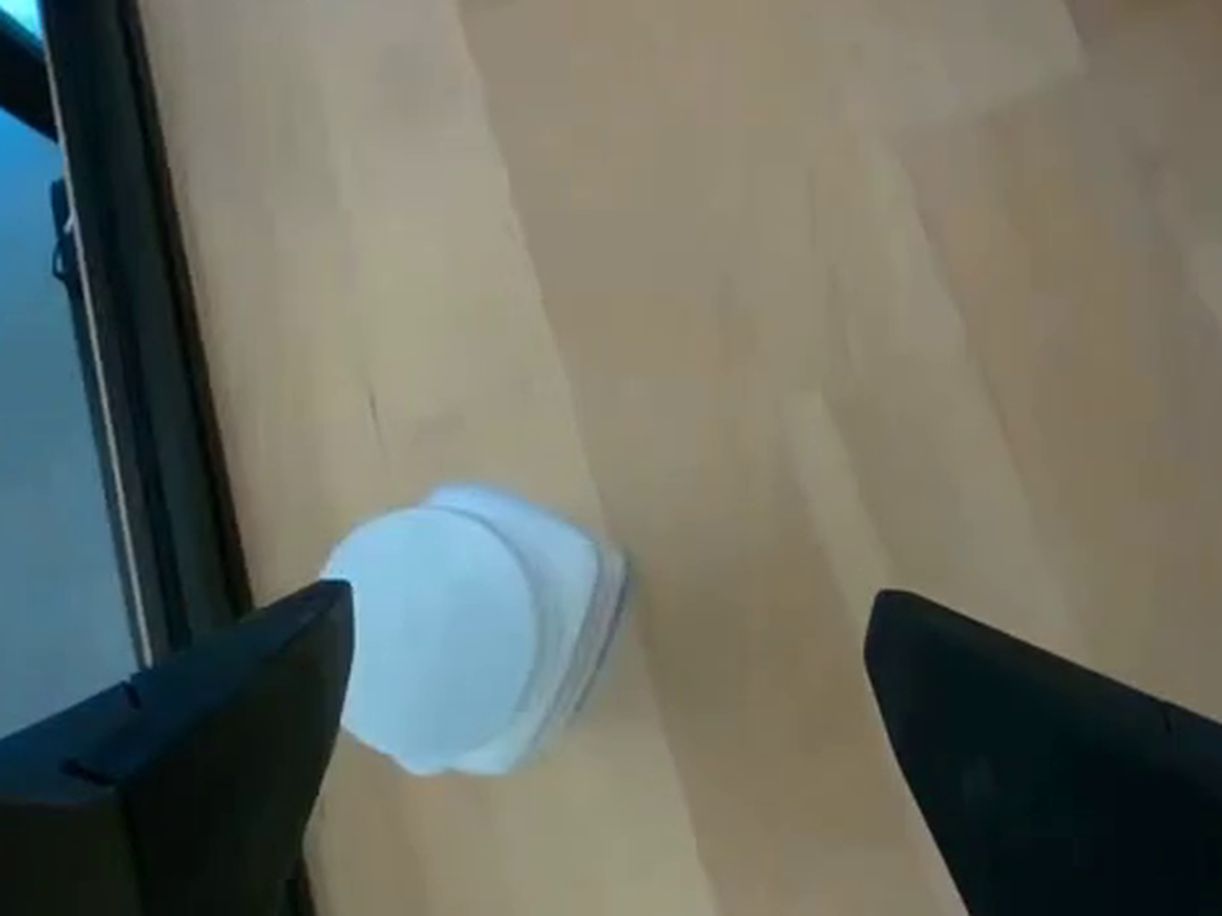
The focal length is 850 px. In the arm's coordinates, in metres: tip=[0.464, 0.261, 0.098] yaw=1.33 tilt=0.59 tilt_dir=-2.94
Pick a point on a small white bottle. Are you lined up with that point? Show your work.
Small white bottle: pixel (469, 637)
Spot straight below the gripper: (692, 630)
Error right in the picture ≈ -0.025 m
Error up in the picture ≈ -0.001 m
Picture right, in the arm's axes = (cos(yaw), sin(yaw)) = (cos(1.33), sin(1.33)) = (0.238, 0.971)
Picture up, in the arm's axes = (-sin(yaw), cos(yaw)) = (-0.971, 0.238)
Move = error right × picture right + error up × picture up = -0.025 × (0.238, 0.971) + (-0.001) × (-0.971, 0.238) = (-0.005, -0.025) m
Goal = tip + move = (0.464, 0.261) + (-0.005, -0.025) = (0.459, 0.236) m
Distance to move = √((-0.005)² + (-0.025)²) = 0.025 m
Lined up (within 0.02 m)? 0.025 ≥ 0.02, so no
